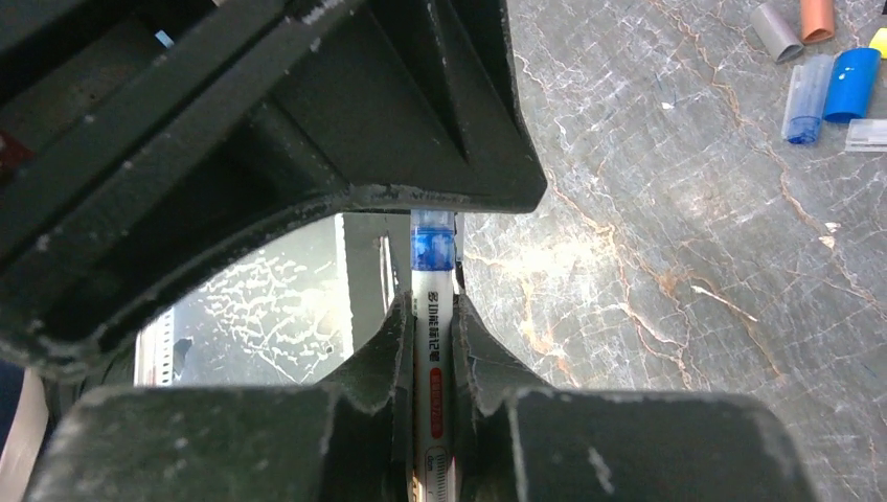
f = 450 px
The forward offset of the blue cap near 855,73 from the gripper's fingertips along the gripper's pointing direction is 11.5 cm.
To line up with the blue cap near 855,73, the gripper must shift right.
